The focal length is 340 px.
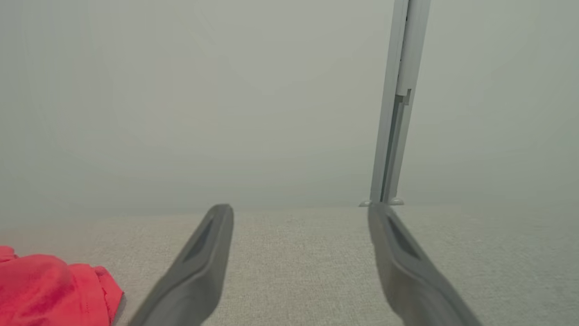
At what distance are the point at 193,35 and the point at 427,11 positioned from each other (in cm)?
45.4

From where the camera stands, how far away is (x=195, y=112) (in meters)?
0.686

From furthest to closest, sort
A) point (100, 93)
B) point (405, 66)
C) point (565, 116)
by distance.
point (565, 116)
point (405, 66)
point (100, 93)

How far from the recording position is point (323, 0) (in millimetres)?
649

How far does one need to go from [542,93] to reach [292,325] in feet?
2.698

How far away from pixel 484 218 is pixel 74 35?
72.4 centimetres

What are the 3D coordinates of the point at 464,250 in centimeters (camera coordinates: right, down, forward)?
(19.7, 9.9, 36.6)

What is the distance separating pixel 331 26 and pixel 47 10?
48.9 cm

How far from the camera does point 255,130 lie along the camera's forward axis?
2.338 ft

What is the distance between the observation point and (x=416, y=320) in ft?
0.223

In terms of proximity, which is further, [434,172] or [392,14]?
[434,172]

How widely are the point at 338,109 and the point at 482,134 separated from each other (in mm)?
358

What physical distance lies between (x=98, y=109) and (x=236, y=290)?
51.9 centimetres

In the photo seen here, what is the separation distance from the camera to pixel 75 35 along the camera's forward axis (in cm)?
61.2

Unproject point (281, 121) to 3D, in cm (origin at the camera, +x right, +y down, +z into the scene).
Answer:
(-1.6, -8.4, 71.5)

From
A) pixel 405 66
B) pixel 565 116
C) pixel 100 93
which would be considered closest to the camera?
pixel 100 93

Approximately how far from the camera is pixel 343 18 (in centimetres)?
66.4

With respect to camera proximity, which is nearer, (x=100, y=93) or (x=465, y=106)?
(x=100, y=93)

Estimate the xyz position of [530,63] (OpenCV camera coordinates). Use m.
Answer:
(0.535, -0.222, 0.735)

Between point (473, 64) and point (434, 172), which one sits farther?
point (434, 172)

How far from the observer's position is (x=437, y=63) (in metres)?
0.719

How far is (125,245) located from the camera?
0.385 meters

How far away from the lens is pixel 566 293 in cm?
29.5
